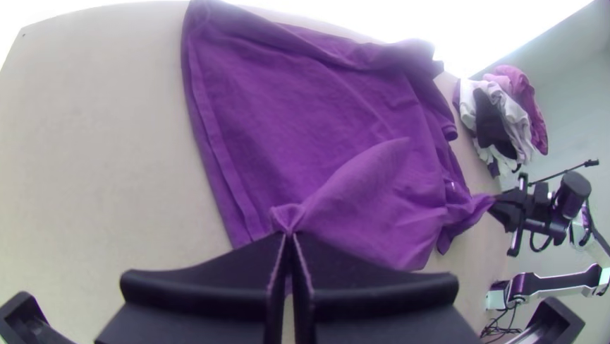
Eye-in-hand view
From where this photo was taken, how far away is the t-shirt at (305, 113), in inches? Close to 11.5in.
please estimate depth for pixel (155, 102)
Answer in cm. I'd say 21.4cm.
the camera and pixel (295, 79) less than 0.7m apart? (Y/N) Y
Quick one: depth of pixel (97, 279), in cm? Pixel (97, 279) sits about 14.3cm away.
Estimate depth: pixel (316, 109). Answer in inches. The camera is 11.9in from pixel (316, 109).
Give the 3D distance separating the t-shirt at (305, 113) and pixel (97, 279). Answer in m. Somewhere around 0.293m.
